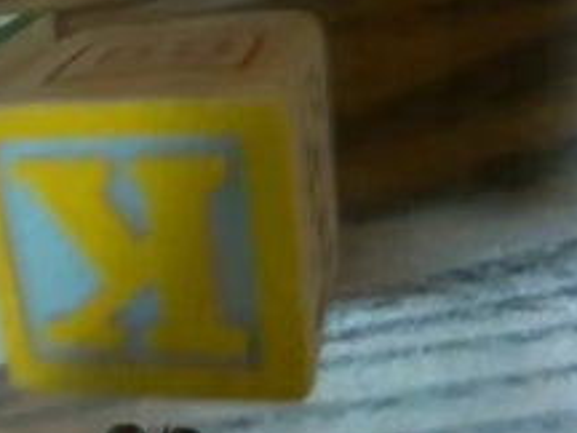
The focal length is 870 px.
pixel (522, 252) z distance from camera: 10 cm
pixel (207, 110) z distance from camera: 7 cm
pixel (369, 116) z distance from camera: 10 cm
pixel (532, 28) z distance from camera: 9 cm
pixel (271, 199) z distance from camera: 7 cm
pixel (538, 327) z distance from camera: 11 cm
